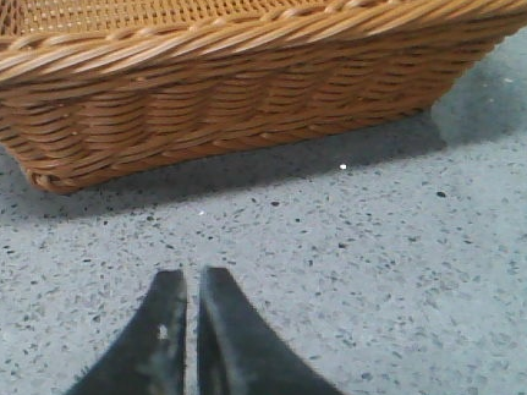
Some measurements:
The brown wicker basket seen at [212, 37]: lateral and vertical shift needed to align the TCP?
To point right at the brown wicker basket, I need to shift 0.8 cm to the right and 4.7 cm up.
Looking down the gripper's axis, how far ahead of the tips is the brown wicker basket?
The fingertips would draw even with the brown wicker basket after a forward move of 7.8 cm.
